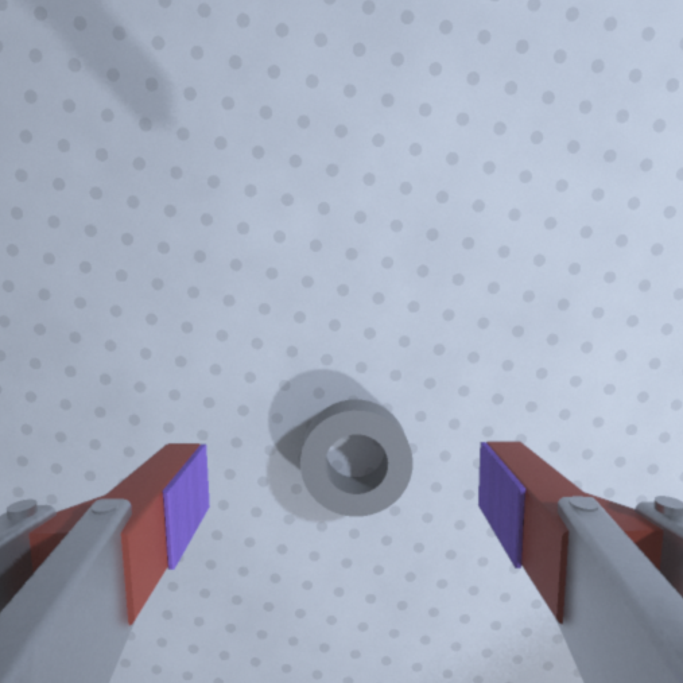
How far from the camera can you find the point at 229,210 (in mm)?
227

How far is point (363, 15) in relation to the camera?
0.700 feet

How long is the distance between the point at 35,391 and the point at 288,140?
7.36 inches

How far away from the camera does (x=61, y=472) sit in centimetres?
25.0

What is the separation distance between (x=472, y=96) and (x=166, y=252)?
16.9 cm

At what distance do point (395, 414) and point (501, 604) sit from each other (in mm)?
130

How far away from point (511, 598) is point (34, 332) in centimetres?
30.1

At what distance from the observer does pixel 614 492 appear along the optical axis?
0.830 ft

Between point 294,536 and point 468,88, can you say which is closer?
point 468,88

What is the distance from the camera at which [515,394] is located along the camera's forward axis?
0.24m

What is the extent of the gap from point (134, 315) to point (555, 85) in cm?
23.8

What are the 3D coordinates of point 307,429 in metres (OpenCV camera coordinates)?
(-0.018, 0.047, 0.245)

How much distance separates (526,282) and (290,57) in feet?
0.52

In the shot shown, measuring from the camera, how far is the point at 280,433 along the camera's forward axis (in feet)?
0.81

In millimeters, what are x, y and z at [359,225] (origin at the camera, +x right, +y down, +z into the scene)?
(9, -58, 229)

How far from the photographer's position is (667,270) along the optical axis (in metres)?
0.23

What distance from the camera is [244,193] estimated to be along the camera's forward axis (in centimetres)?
22.6

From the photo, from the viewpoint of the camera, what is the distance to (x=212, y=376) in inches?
9.50

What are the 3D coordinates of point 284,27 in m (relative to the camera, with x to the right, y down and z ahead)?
(-0.027, -0.148, 0.214)
